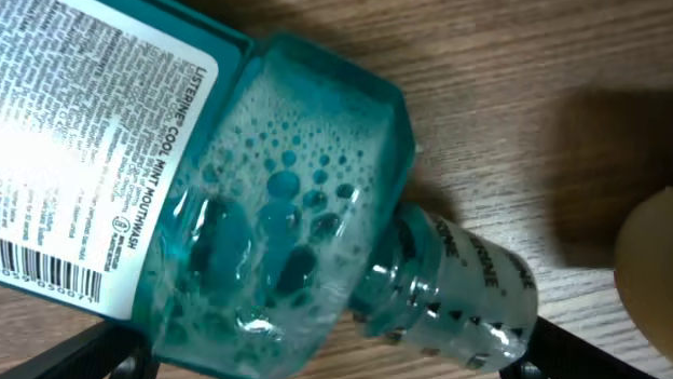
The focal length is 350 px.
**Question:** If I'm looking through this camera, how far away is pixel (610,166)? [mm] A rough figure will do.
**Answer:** 99 mm

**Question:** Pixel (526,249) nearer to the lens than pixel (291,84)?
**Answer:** no

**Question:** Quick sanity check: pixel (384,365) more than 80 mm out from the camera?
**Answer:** yes

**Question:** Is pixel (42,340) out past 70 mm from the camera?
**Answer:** yes

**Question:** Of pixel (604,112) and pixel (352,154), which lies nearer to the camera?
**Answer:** pixel (352,154)

